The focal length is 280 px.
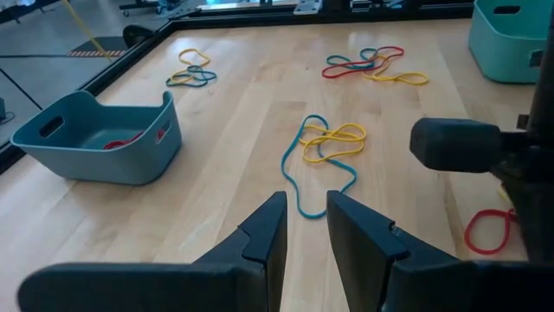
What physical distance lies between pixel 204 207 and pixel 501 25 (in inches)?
20.00

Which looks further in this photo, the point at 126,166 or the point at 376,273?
the point at 126,166

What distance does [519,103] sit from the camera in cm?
32.0

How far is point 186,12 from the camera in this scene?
2.217ft

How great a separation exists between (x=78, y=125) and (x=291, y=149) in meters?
0.270

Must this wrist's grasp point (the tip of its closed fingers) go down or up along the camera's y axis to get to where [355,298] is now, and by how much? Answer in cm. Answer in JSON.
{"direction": "down", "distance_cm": 2.0}

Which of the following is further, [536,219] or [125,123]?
[125,123]

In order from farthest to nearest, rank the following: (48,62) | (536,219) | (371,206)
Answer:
(48,62)
(371,206)
(536,219)

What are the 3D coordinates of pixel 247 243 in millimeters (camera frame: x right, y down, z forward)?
(-8, 20, 66)

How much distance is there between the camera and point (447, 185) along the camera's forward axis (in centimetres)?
25.1

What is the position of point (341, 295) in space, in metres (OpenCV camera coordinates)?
(0.043, 0.095, 0.194)

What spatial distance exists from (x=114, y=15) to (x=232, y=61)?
4662 mm

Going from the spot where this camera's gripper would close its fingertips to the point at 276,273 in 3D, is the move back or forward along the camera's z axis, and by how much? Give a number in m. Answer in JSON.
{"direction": "back", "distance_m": 0.031}

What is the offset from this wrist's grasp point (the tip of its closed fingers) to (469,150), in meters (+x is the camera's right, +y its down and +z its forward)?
(0.105, -0.024, 0.058)

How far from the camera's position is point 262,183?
0.912 feet

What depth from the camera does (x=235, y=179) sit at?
11.26 inches

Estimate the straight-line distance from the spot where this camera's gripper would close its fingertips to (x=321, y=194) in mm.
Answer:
154

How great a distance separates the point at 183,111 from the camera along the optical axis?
1.286ft

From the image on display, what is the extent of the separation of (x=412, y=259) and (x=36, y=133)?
0.388m

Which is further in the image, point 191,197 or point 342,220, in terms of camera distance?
point 191,197

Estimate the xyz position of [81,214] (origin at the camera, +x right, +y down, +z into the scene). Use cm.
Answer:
(-19.6, 5.5, 27.6)

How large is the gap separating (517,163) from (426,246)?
15.4cm

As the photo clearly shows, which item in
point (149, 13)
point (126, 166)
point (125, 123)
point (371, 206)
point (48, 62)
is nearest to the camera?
point (371, 206)

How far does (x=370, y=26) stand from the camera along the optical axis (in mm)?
534

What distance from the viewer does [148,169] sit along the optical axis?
28.1cm

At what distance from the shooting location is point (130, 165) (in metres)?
0.266

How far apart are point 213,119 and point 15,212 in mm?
231
